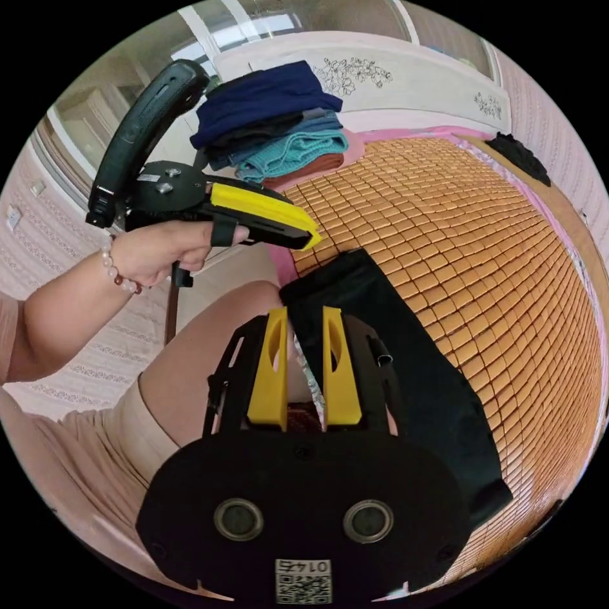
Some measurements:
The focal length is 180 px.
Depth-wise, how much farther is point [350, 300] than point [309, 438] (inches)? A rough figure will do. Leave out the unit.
10
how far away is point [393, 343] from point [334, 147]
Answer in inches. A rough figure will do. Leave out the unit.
21
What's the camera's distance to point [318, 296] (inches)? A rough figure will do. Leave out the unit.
12
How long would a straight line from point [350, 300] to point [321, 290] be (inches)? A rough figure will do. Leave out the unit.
2
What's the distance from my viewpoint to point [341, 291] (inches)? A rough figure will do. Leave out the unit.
12
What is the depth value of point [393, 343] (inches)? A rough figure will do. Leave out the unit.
10
